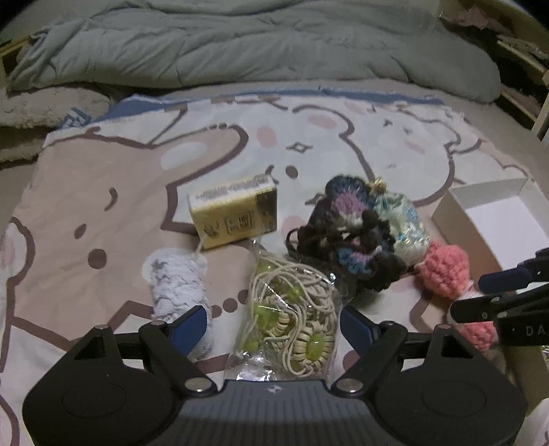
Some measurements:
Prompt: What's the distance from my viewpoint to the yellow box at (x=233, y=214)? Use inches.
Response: 8.2in

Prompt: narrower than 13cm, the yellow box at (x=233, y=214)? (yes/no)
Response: yes

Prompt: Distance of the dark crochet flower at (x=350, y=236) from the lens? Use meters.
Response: 0.172m

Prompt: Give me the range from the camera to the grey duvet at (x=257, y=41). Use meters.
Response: 0.465m

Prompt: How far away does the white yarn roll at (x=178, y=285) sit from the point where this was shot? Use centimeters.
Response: 16.9cm

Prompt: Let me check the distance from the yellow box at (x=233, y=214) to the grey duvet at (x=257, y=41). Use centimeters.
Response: 54.1cm

